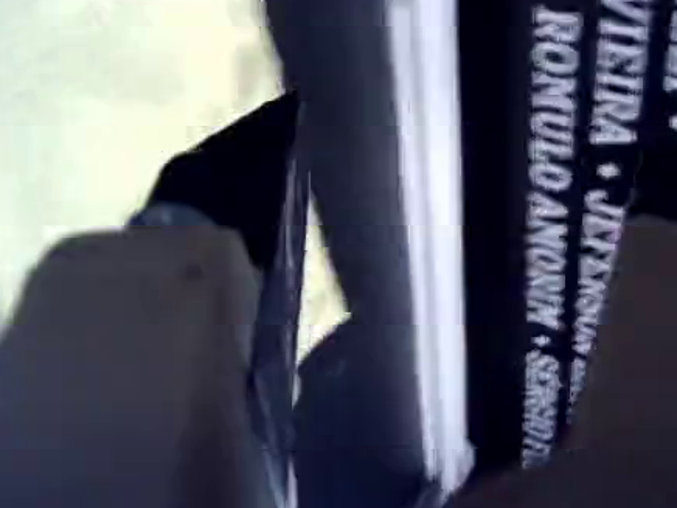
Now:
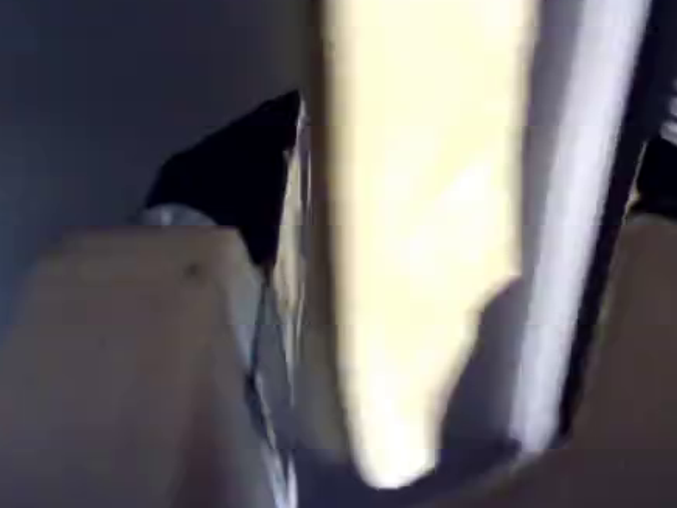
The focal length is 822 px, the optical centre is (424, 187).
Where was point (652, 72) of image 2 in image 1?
[500, 89]
